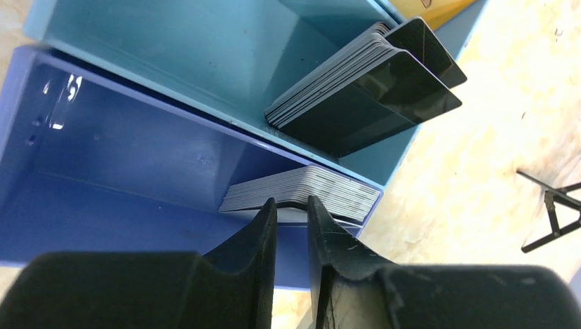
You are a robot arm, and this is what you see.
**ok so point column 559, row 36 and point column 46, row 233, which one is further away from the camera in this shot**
point column 559, row 36

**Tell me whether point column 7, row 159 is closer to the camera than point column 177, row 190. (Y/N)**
Y

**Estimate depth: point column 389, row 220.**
12.1 inches

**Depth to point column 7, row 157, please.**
4.0 inches

